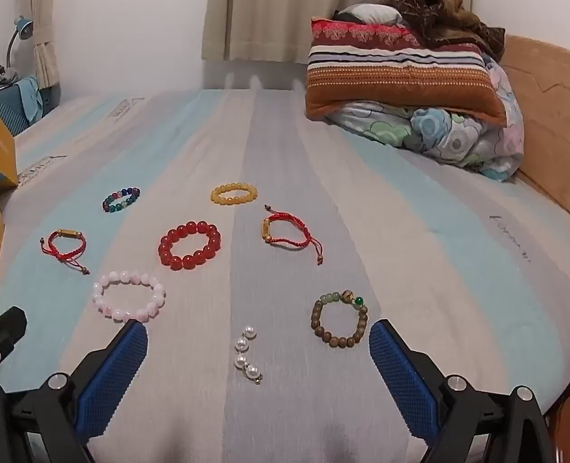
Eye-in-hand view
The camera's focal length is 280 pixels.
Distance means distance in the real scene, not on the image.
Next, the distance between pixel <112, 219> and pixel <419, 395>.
around 15.3 inches
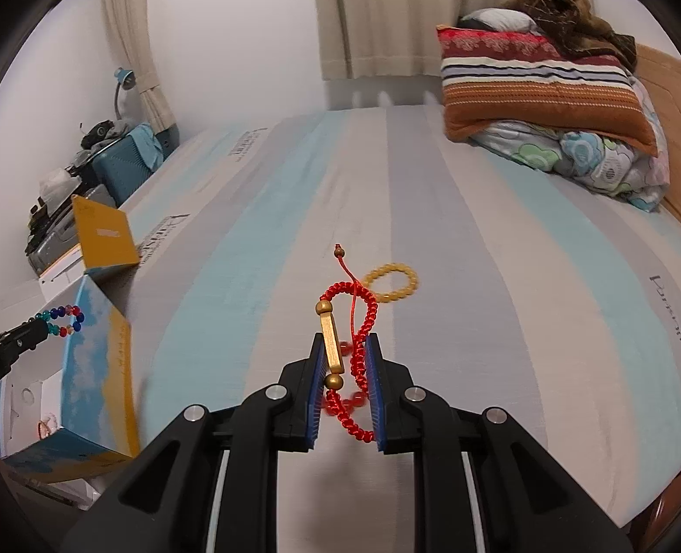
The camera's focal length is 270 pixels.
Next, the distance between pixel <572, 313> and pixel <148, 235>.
around 33.3 inches
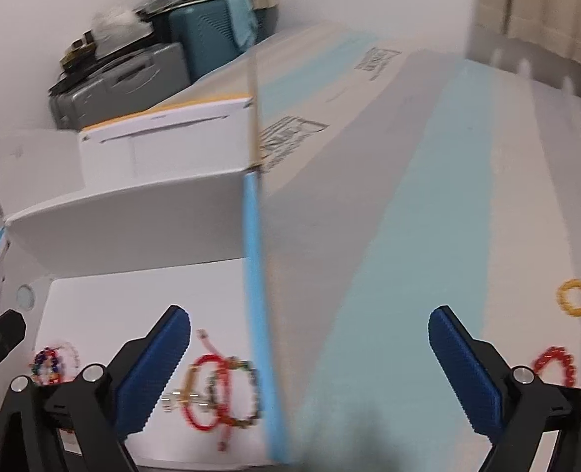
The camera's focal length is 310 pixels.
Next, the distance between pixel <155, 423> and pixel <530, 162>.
around 29.0 inches
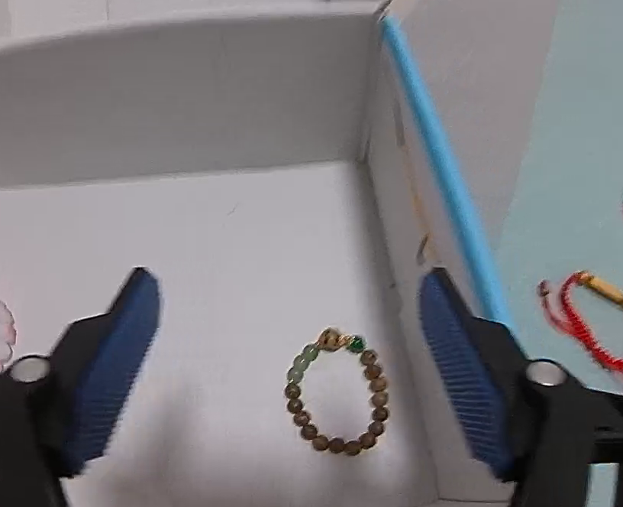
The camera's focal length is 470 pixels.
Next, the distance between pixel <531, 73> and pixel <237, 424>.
around 14.9 inches
